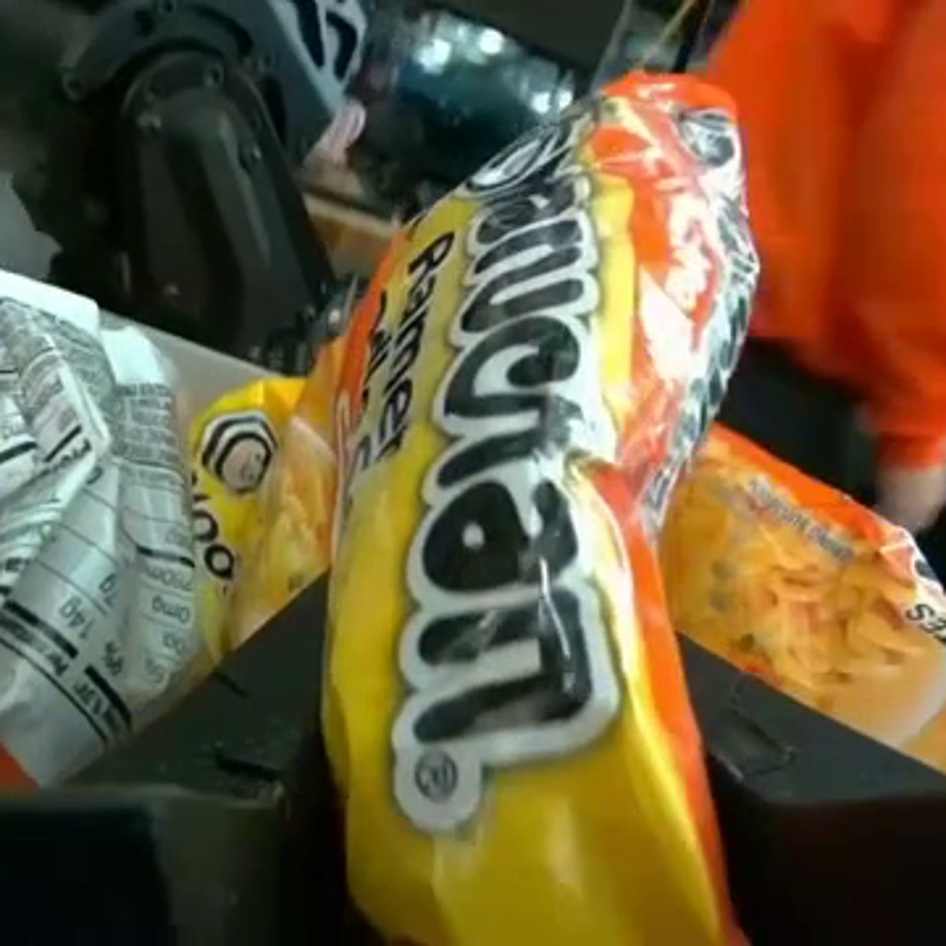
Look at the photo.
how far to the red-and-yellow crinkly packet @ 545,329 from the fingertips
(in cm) 4.7 centimeters
